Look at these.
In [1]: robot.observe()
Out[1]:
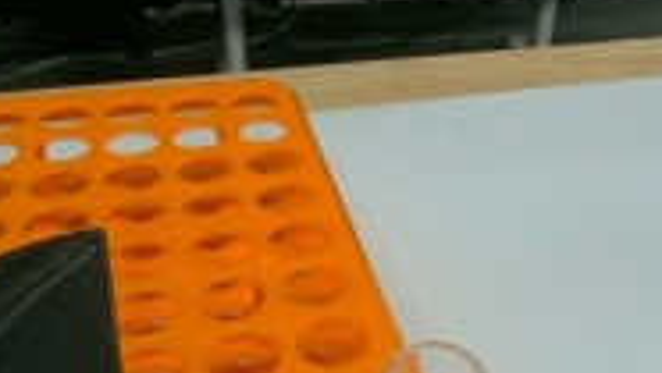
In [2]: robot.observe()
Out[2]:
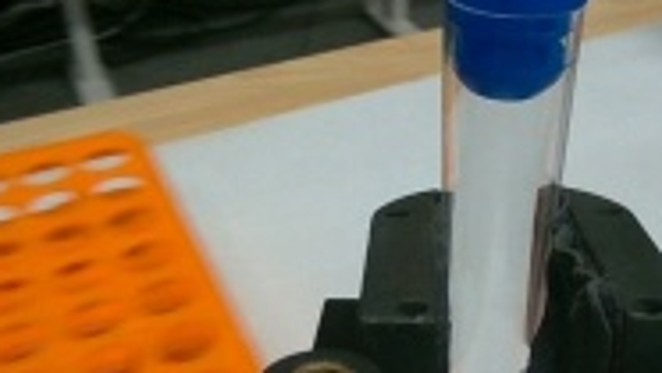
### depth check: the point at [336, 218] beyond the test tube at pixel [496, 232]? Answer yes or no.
yes

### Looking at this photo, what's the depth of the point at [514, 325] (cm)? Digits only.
8.2

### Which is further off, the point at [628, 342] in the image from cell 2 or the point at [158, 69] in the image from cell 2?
point at [158, 69] in the image from cell 2

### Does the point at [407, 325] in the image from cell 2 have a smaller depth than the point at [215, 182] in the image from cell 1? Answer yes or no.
yes

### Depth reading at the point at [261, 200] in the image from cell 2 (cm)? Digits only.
37.4

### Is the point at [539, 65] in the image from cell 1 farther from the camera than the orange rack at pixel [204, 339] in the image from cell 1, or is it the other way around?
point at [539, 65] in the image from cell 1

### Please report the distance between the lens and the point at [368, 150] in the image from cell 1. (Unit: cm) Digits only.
36.7

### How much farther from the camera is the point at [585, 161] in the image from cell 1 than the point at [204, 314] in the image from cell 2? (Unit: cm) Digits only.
11.7

